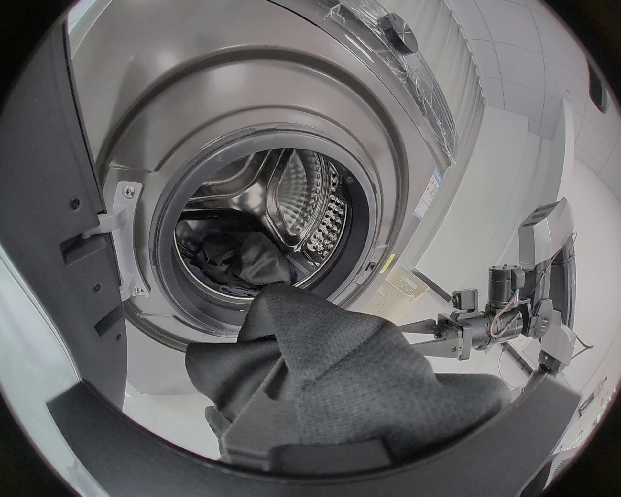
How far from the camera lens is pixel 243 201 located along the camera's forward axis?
0.414 m

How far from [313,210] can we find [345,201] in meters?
0.280

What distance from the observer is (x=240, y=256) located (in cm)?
33.7

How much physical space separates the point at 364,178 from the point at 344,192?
7.1cm

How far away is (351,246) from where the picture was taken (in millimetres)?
318

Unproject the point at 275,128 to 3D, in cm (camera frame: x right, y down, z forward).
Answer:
(-3.0, -10.3, 12.5)

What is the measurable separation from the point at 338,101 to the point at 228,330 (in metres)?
0.343

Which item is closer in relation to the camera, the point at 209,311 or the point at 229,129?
the point at 229,129

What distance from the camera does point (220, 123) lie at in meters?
0.107

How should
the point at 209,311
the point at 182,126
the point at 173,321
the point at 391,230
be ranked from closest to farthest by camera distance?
the point at 182,126, the point at 173,321, the point at 209,311, the point at 391,230

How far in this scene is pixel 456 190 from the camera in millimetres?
1728

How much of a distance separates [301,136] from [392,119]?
0.129 metres

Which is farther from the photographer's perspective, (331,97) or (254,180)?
(254,180)

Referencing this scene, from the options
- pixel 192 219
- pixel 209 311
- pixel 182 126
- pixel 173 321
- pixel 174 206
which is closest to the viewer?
pixel 182 126

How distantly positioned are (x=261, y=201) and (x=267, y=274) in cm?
21.3

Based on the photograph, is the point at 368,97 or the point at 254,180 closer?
the point at 368,97

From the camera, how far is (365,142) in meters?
0.179

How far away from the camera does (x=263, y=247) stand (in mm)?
366

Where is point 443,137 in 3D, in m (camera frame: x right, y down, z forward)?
(0.238, -0.197, 0.214)

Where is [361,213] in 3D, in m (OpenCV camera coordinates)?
(0.085, -0.056, 0.264)

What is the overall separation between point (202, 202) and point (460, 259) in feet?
8.705

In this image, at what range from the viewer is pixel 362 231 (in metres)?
0.284

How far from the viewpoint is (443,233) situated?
192.7 centimetres
